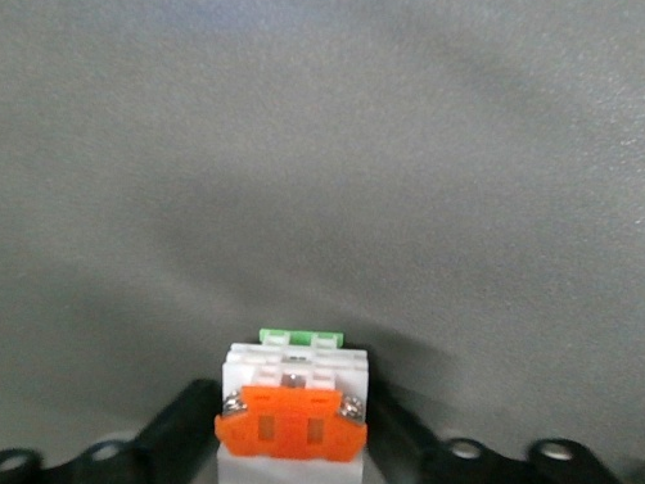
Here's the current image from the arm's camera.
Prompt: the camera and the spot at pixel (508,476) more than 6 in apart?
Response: no

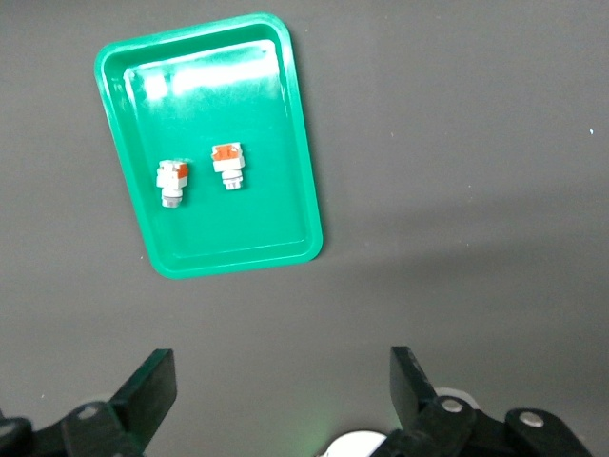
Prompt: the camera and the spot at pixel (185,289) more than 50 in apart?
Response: no

